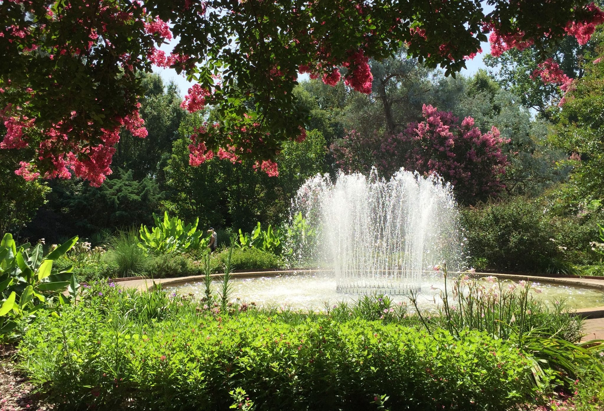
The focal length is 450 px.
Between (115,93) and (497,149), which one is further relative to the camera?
(497,149)

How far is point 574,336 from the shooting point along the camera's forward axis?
3.77 meters

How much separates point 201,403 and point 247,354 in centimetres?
37

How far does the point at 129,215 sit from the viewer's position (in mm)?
17812

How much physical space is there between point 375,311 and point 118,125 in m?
2.79

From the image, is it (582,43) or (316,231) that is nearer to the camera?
(582,43)

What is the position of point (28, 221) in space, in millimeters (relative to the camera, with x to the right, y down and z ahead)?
(-7934, 461, 13031)

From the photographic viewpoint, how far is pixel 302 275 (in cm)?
909

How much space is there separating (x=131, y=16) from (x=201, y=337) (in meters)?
2.74

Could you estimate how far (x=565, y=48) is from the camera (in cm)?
2689

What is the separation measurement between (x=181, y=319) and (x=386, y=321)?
179 centimetres

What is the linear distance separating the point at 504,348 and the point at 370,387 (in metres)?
0.85

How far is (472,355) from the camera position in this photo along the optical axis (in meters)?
2.61

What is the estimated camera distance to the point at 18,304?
13.0 feet

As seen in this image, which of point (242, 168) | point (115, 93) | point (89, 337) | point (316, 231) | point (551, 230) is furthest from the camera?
point (242, 168)

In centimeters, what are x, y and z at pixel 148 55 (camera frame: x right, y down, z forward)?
(-137, -134, 402)

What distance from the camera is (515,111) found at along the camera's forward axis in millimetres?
20484

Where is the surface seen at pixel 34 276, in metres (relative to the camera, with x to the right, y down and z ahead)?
(-2.60, 0.68, 4.36)

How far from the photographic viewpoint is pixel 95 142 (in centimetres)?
385

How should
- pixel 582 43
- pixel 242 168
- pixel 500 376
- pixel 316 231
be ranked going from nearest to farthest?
pixel 500 376, pixel 582 43, pixel 316 231, pixel 242 168

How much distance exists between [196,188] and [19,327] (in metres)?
12.2

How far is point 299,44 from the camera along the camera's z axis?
4492 millimetres

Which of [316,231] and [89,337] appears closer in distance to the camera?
[89,337]
